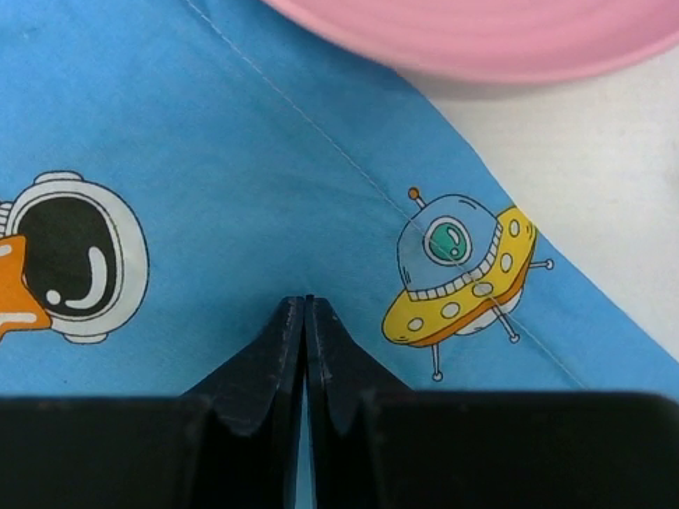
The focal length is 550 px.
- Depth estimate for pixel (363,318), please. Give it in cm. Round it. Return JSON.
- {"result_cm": 16}
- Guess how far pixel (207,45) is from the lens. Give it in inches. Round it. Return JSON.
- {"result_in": 5}
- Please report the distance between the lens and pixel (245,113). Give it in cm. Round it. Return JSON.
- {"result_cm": 14}
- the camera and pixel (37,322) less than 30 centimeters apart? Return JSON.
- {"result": true}
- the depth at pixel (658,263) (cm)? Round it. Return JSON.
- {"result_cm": 18}
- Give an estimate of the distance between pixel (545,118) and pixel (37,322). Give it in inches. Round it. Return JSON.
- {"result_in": 6}
